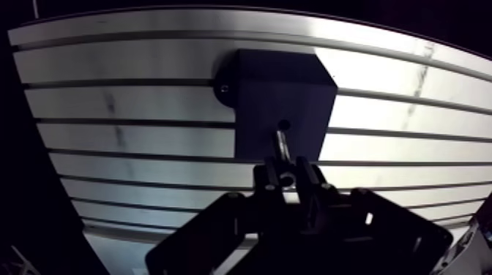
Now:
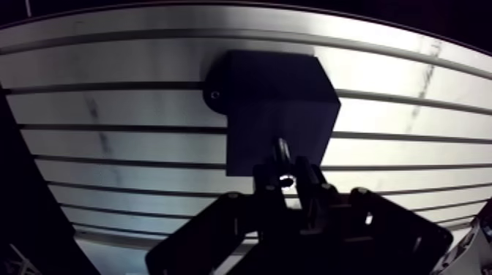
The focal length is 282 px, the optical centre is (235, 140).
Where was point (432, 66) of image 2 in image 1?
[426, 67]
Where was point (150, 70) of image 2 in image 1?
[166, 68]
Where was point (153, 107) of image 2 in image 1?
[168, 102]
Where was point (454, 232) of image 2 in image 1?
[452, 231]
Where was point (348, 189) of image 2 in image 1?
[348, 187]
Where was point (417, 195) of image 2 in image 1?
[415, 192]
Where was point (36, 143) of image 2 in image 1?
[52, 137]
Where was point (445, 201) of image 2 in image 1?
[443, 198]
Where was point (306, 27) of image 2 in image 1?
[309, 30]
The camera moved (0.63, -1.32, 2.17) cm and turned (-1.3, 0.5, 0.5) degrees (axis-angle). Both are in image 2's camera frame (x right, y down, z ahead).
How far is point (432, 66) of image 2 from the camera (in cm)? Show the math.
Same point in image 1: (426, 67)
Lens distortion: too large to triangulate
Depth: about 22.9 cm
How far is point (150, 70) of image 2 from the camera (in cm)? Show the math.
Same point in image 1: (166, 68)
Lens distortion: too large to triangulate
Depth: about 23.7 cm
